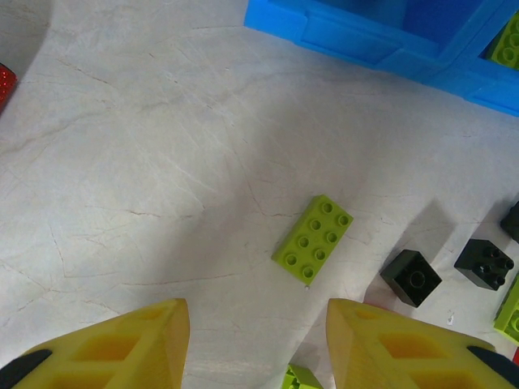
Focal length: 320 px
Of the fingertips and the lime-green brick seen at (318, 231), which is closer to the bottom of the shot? The fingertips are closer to the bottom edge than the lime-green brick seen at (318, 231).
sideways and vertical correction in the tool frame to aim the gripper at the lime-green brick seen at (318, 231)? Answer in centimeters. The gripper should go 4.8 centimetres right and 5.8 centimetres down.
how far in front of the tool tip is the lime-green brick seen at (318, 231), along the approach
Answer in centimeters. 13.7 centimetres in the pointing direction.
